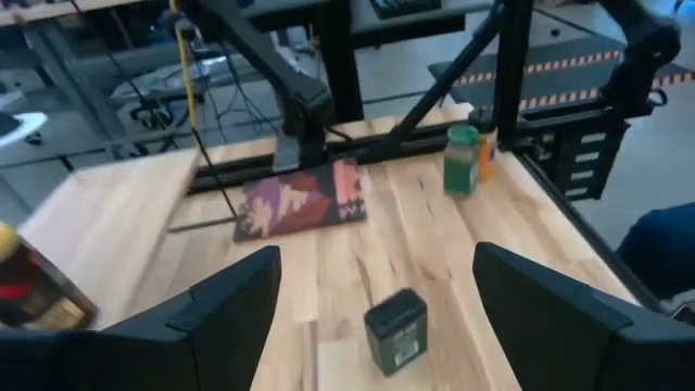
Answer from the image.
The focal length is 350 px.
Measure how far the tin located at (395, 330) and pixel (74, 133) are from each other. (in inches) Just the number. 147.6
dist pixel (300, 121) to pixel (269, 238) (inches)? Just the number. 8.4
Need to know the nearer one: the tin located at (395, 330) or pixel (495, 213). tin located at (395, 330)
Compute the depth of pixel (194, 101) in camera coordinates. (in inches) Just the number. 124.0
